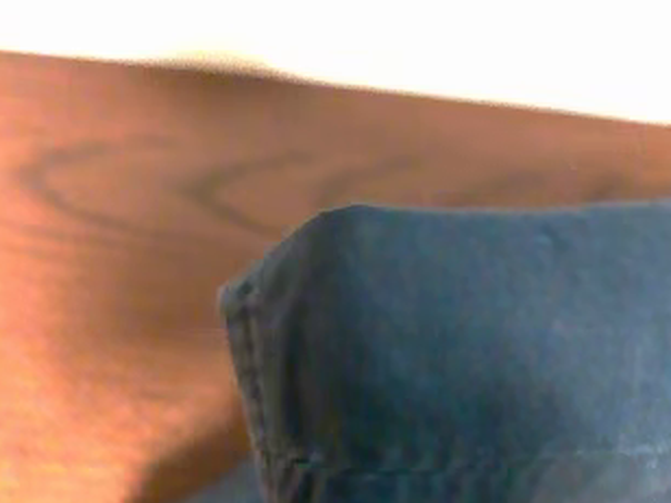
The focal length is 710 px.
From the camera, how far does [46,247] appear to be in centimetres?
45.4

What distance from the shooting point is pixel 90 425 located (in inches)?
16.52

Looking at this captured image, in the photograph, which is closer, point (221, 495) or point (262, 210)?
point (221, 495)

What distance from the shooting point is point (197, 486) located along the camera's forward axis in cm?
42.6

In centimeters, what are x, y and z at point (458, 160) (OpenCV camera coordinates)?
(9.9, -7.3, 58.9)

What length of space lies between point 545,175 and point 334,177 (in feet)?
0.626

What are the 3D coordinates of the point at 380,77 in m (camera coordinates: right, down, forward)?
(0.035, -0.140, 0.588)

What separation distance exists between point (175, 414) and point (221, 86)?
0.253 meters

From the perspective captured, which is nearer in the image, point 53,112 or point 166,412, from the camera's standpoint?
point 166,412

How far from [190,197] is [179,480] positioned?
0.195 metres

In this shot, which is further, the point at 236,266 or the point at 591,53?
the point at 591,53

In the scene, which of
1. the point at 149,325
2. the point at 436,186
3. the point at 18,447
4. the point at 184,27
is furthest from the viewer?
the point at 436,186

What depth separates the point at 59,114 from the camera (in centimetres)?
49.4

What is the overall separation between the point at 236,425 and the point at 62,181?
0.664 ft

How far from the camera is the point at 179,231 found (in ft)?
1.601

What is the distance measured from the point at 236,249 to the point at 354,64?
7.22 inches

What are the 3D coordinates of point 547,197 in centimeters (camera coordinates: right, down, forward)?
(17.7, -4.4, 60.4)

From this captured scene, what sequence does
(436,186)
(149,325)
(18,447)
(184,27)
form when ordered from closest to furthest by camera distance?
(18,447)
(149,325)
(184,27)
(436,186)

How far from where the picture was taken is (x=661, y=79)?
623 millimetres

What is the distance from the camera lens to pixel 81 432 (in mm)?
417

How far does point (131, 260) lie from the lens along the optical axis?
469 millimetres

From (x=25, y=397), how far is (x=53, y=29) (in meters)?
0.259

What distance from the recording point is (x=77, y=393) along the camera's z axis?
1.394 ft
